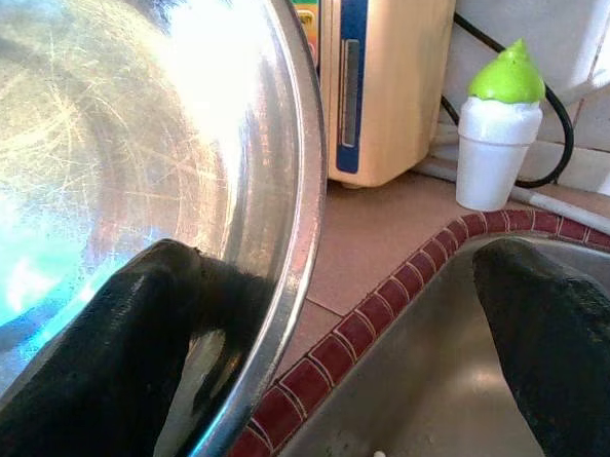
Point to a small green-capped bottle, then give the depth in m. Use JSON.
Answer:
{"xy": [502, 125], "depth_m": 0.276}

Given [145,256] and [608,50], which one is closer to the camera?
[145,256]

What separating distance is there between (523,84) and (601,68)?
0.342 feet

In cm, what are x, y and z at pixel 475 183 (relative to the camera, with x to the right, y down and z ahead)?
(12.6, -3.4, 30.2)

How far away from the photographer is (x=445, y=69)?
1.237 ft

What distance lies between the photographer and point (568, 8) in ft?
1.038

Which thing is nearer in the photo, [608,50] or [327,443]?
[327,443]

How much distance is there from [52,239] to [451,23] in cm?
34.3

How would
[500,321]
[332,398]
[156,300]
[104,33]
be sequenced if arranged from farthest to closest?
[332,398] → [104,33] → [500,321] → [156,300]

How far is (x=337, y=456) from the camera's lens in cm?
20.0

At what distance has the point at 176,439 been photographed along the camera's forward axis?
0.077 meters

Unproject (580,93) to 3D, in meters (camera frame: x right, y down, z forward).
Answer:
(0.222, -0.108, 0.327)

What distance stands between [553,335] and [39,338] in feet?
0.384

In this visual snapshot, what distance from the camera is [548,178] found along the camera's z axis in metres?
0.338

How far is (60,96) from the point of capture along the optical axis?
0.115 metres

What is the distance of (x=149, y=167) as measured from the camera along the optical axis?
0.375 feet

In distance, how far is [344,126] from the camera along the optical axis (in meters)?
0.287

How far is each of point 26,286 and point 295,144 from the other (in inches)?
3.22
